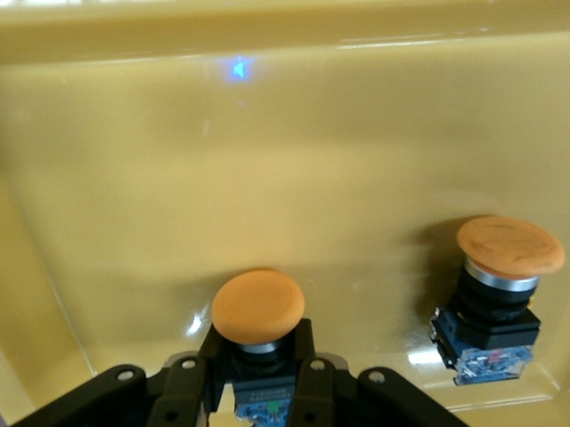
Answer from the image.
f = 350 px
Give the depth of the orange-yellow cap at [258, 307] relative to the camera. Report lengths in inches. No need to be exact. It's 5 inches away.
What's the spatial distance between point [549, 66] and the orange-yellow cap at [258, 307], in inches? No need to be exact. The distance is about 6 inches.
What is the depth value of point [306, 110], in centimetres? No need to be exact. Close to 13 centimetres.
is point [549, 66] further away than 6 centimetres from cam yep
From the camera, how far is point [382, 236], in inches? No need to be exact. 6 inches or so.
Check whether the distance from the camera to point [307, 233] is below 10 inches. yep
